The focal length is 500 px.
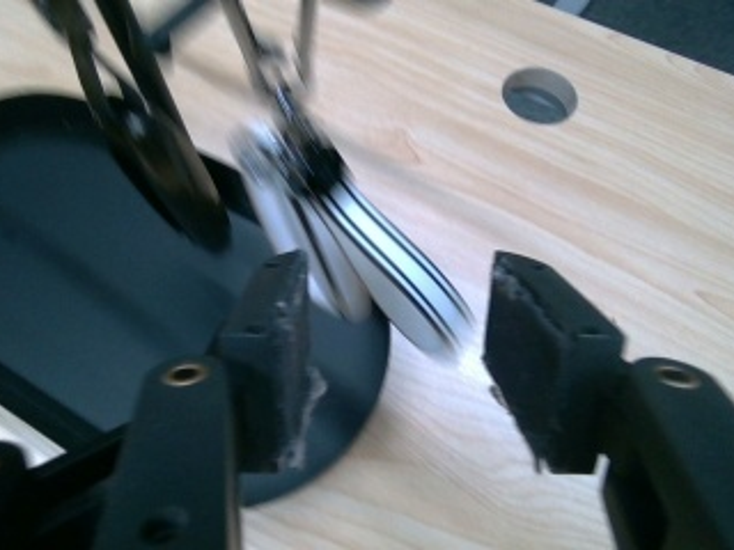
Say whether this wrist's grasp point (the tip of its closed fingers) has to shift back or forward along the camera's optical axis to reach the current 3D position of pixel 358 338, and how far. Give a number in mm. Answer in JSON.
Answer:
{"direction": "forward", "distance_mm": 145}

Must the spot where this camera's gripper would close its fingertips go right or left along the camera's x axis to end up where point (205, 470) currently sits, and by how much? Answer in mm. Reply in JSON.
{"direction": "left", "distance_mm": 25}

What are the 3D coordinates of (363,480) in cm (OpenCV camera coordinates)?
(-0.2, 9.6, 23.3)

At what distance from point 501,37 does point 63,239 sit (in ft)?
1.03

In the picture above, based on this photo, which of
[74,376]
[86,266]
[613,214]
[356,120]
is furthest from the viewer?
[356,120]

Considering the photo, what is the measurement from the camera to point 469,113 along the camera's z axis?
325 mm

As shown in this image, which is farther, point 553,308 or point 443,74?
point 443,74

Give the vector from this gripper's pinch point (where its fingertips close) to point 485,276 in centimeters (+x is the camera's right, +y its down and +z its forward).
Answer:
(5.9, -0.8, 16.6)

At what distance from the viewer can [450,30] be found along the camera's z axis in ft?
1.16

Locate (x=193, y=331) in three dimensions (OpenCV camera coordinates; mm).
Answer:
(-90, 29, 258)

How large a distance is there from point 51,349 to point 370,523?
18.3 centimetres

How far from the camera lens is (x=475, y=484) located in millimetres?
233

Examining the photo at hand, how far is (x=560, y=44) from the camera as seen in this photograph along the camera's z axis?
1.157ft

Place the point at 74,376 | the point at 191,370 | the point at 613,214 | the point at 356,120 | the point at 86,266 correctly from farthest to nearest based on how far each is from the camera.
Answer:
the point at 356,120
the point at 613,214
the point at 86,266
the point at 74,376
the point at 191,370

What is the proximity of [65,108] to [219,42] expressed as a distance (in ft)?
0.36

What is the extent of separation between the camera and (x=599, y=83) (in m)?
0.34

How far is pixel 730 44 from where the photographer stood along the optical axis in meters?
1.26

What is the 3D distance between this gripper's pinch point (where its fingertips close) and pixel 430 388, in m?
0.15

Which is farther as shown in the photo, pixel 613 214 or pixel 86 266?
pixel 613 214

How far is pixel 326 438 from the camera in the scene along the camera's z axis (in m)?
0.24

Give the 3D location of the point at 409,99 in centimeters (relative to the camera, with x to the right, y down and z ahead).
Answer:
(2.8, -11.6, 32.8)

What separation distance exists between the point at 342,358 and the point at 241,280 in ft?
0.23

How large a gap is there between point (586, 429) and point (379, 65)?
0.31m

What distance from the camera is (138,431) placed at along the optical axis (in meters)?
0.06

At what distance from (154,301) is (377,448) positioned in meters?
0.14

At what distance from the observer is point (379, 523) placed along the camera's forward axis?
226mm

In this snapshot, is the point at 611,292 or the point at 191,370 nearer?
the point at 191,370
